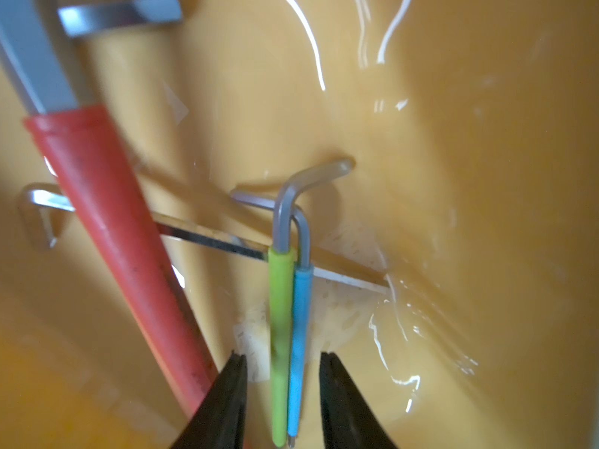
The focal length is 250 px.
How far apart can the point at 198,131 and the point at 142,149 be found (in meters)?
0.018

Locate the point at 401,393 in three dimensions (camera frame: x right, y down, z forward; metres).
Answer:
(0.057, 0.089, 0.147)

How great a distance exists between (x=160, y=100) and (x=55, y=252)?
2.44 inches

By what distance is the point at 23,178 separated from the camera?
0.230 feet

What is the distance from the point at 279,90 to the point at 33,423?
136 mm

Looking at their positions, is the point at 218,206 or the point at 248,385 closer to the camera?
the point at 218,206

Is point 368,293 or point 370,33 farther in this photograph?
point 368,293

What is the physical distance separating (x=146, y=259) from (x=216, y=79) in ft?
0.165

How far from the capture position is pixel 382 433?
0.062 m

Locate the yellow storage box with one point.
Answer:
(474, 194)

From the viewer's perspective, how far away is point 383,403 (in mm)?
149

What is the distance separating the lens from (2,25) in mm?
37

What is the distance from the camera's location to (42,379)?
0.293 ft

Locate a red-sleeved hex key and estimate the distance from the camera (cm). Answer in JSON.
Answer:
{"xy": [116, 241], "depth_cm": 5.7}

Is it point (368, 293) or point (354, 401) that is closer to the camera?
point (354, 401)

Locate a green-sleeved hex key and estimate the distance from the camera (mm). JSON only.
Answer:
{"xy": [280, 330], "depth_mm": 95}

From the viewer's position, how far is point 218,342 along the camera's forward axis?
0.112 m

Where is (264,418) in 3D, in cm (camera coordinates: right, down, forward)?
(-2.0, 10.0, 13.8)

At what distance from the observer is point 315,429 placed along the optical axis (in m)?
0.148

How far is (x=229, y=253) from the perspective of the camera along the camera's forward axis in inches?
3.76
